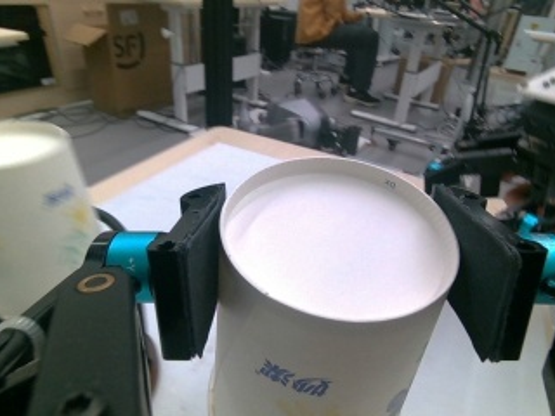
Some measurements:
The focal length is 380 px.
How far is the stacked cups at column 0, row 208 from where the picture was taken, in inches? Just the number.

6.5

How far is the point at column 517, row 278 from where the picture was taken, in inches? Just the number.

2.7

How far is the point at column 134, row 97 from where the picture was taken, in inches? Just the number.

98.2

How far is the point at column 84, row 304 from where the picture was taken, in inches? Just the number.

2.5

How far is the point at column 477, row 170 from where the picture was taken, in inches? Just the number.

12.8

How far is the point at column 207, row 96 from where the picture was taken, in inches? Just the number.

56.9

